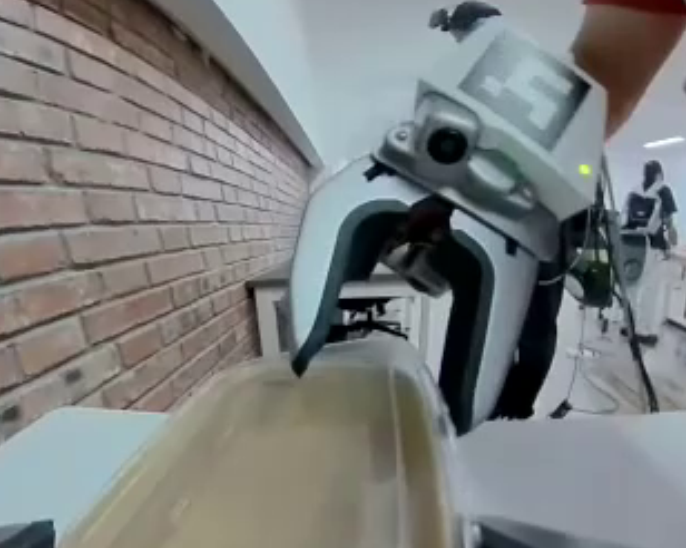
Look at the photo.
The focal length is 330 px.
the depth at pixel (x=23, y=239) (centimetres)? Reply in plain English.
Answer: The camera's distance to pixel (x=23, y=239) comes out to 29.9 centimetres.
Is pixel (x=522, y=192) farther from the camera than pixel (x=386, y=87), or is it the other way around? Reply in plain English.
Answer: Between pixel (x=522, y=192) and pixel (x=386, y=87), the object deeper in the scene is pixel (x=386, y=87).
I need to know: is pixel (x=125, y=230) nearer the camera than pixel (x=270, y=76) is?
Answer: Yes
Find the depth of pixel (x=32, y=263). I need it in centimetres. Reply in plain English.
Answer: The distance from the camera to pixel (x=32, y=263) is 30.8 centimetres.
